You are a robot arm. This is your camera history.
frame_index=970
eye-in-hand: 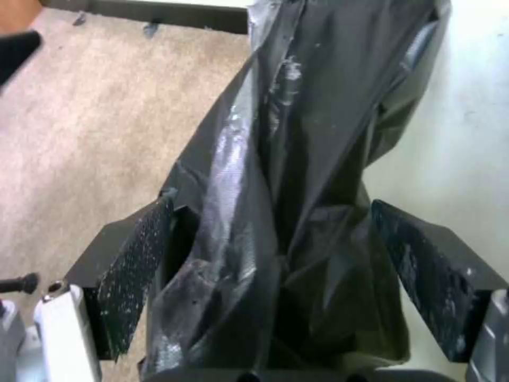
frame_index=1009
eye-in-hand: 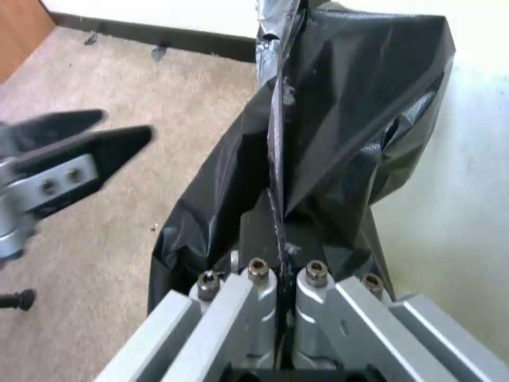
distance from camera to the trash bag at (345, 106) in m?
The trash bag at (345, 106) sits about 0.121 meters away.
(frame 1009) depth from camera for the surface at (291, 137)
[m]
The depth is 0.130 meters.
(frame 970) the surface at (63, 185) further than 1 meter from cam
no
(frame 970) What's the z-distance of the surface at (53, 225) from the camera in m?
Approximately 0.647 meters.
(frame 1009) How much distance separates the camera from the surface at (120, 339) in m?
0.480 meters, roughly.
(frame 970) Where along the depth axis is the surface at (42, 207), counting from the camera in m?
Approximately 0.687 meters.
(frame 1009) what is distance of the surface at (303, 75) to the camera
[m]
I'd estimate 0.131 meters.
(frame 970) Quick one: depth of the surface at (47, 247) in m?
I'd say 0.625 meters.
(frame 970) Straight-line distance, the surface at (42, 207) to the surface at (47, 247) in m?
That's roughly 0.114 meters.
